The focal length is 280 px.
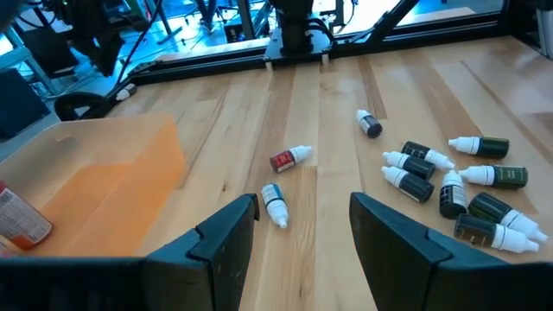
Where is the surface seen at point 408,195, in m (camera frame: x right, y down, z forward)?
(0.120, 0.034, 0.256)

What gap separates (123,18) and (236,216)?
1.791ft

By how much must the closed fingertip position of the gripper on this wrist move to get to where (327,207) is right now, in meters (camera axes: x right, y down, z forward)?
(0.037, 0.028, 0.154)

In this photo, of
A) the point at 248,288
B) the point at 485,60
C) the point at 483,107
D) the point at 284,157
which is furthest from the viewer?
the point at 485,60

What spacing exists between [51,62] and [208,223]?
13.793ft

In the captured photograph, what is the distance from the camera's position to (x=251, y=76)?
0.53 meters

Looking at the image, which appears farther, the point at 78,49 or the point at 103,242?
the point at 78,49

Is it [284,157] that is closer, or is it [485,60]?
[284,157]

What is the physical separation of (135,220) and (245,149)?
15.0 cm

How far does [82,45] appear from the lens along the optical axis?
46.3cm

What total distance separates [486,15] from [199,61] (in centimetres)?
56.0

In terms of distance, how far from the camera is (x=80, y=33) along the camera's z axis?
1.485ft

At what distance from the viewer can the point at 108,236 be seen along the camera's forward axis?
23.2cm

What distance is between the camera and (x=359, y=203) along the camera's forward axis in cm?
9.4

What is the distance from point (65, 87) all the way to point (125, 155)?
12.306ft

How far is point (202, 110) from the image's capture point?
46.4 cm

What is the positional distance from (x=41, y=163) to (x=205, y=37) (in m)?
3.56

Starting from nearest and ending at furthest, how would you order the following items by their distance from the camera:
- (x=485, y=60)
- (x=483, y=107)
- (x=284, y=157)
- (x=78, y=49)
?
(x=284, y=157)
(x=483, y=107)
(x=485, y=60)
(x=78, y=49)

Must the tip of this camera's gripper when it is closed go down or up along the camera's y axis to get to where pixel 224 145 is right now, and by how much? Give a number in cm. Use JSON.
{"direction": "up", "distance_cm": 3.6}

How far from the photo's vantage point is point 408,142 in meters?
0.28

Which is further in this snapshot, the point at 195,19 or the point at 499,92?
the point at 195,19

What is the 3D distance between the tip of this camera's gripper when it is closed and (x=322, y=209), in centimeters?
15.9

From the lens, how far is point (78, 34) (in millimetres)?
452

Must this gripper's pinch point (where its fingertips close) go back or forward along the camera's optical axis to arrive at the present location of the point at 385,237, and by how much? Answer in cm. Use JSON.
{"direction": "back", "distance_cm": 3.4}

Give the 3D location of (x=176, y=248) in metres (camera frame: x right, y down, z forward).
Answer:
(-0.023, 0.021, 0.064)

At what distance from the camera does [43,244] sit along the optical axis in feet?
0.97

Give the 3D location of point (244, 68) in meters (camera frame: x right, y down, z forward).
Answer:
(-0.068, -0.179, 0.558)
